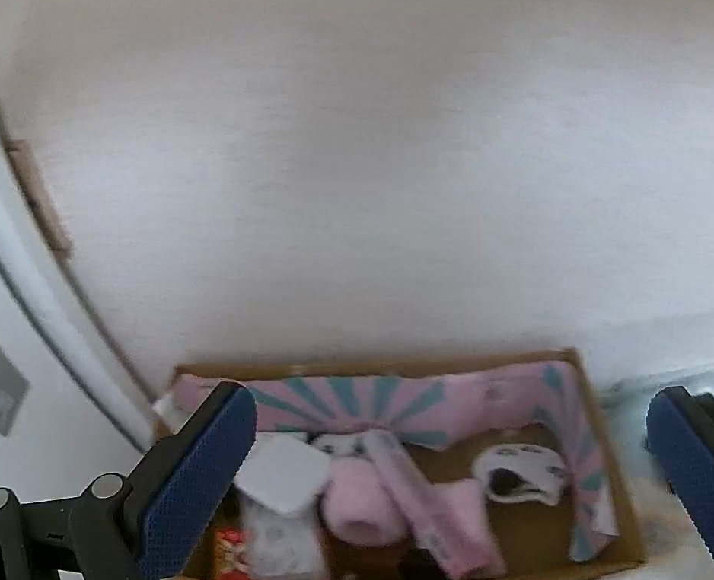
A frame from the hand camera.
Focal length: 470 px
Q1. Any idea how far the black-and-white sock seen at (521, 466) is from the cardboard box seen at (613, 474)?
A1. Around 9.3 centimetres

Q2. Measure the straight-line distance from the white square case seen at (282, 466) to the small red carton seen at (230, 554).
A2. Around 8.2 centimetres

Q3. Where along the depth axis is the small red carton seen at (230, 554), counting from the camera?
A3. Around 30.1 centimetres

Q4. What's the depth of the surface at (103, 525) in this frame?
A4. Around 6.4 centimetres

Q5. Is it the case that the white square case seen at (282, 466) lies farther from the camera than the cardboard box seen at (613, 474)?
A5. Yes

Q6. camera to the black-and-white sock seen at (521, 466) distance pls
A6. Around 32.1 centimetres

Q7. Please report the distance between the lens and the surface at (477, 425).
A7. Around 35.7 centimetres

